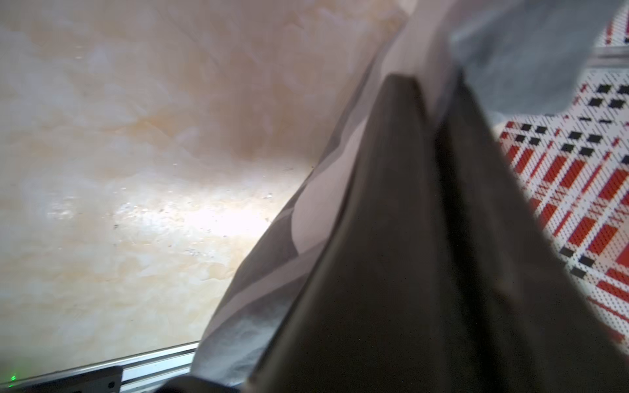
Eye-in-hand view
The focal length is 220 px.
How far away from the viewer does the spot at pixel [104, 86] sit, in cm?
23
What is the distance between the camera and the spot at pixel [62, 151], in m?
0.23
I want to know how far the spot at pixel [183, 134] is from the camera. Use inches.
11
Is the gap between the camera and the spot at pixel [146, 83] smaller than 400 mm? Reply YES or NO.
YES
